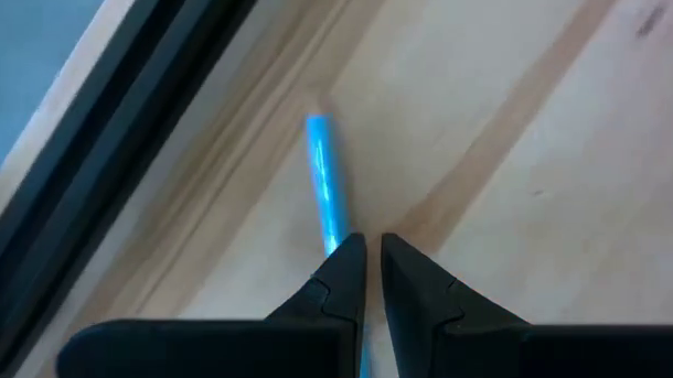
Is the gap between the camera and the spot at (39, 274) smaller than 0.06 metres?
Nope

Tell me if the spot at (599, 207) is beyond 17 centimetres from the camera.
Nope

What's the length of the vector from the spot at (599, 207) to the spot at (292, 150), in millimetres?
~98 millimetres

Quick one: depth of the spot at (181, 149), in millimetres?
~120 millimetres

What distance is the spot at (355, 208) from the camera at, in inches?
~4.5 inches

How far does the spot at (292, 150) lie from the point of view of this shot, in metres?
~0.117 metres

